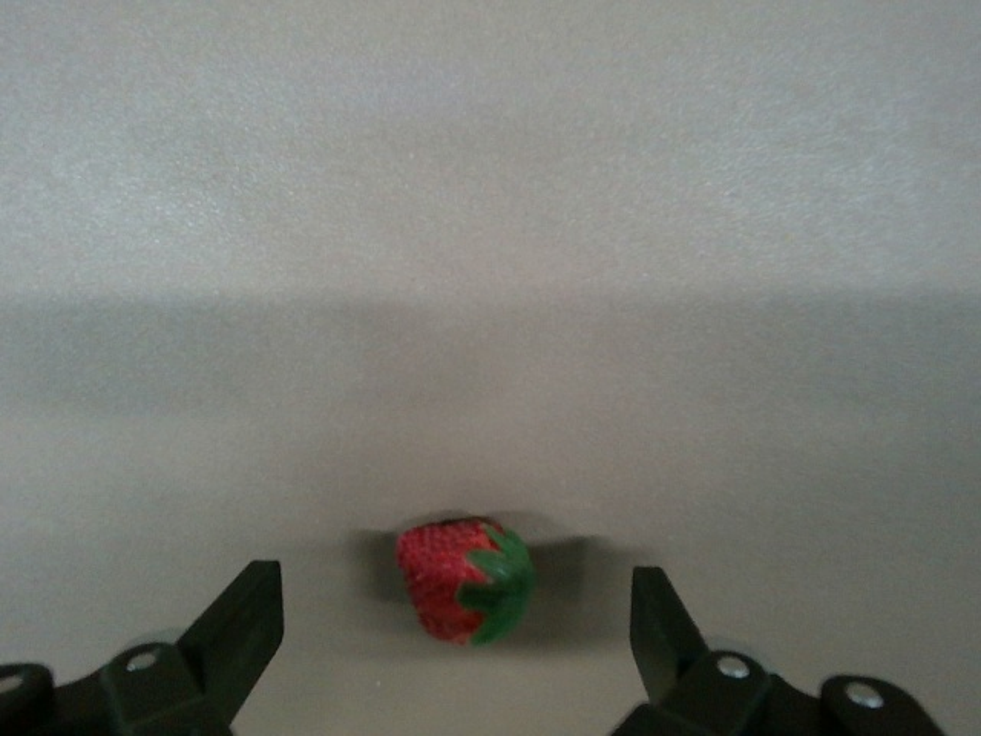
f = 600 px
the strawberry @ (x=468, y=571), width 3.3 cm
